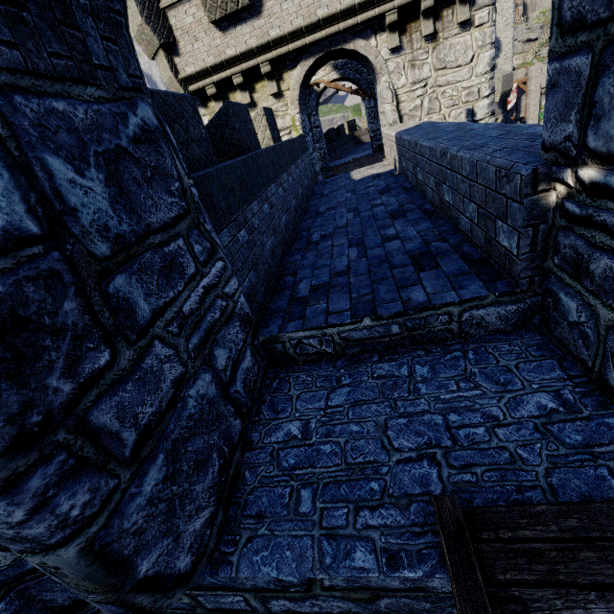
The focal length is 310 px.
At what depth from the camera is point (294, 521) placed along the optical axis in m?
2.12

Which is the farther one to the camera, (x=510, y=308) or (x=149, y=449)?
(x=510, y=308)

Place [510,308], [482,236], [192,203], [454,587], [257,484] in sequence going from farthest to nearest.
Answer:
[482,236] > [510,308] > [192,203] > [257,484] > [454,587]

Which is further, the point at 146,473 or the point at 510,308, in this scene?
the point at 510,308

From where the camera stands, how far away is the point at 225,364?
2.66 metres

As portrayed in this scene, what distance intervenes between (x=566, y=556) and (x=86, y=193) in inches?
124

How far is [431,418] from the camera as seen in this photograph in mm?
2469

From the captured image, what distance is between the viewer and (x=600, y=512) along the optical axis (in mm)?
1681

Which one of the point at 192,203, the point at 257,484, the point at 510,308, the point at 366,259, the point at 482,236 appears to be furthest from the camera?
the point at 366,259

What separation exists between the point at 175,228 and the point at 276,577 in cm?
244

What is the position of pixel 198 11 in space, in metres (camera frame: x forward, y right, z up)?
(9.24, -3.28, 8.91)

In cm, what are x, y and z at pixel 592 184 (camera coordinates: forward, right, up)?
(191, 178, 76)

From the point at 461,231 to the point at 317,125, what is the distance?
16.5 meters

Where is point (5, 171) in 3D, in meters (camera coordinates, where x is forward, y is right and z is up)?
(1.28, -1.25, 0.56)

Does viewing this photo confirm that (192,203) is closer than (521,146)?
Yes

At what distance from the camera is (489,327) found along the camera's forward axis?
9.86ft

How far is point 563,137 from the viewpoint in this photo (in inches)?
81.9

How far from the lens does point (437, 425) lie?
7.89 ft

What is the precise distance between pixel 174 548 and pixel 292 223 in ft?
18.2

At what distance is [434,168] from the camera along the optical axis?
4836 millimetres

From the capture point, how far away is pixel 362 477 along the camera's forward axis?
224cm

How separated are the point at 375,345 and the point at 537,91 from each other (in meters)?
52.5

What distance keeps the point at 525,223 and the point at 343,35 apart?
10.5m
